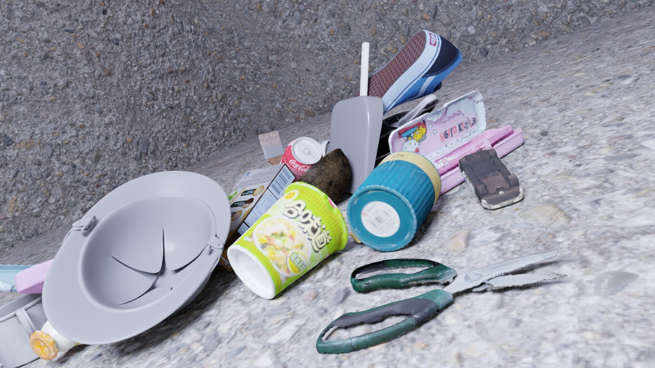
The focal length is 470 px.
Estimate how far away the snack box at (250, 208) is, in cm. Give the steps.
Edge pixels: (285, 165), (218, 263)
Actual size ≈ 18.0 cm
Apparent size = √((285 − 218)² + (263 − 165)²) = 119 px
Depth = focal length × actual size ÷ apparent size = 470 × 18.0 ÷ 119 = 71.1 cm
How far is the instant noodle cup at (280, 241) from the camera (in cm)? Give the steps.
Edge pixels: (246, 286), (332, 201)
Actual size ≈ 13.5 cm
Apparent size = √((332 − 246)² + (286 − 201)²) = 121 px
Depth = focal length × actual size ÷ apparent size = 470 × 13.5 ÷ 121 = 52.4 cm
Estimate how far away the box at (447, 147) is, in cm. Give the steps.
Edge pixels: (391, 153), (482, 96)
Actual size ≈ 15.5 cm
Apparent size = √((482 − 391)² + (153 − 96)²) = 107 px
Depth = focal length × actual size ÷ apparent size = 470 × 15.5 ÷ 107 = 68.1 cm
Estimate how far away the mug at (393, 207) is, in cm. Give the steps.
Edge pixels: (421, 155), (364, 244)
Actual size ≈ 12.3 cm
Apparent size = √((421 − 364)² + (244 − 155)²) = 106 px
Depth = focal length × actual size ÷ apparent size = 470 × 12.3 ÷ 106 = 54.5 cm
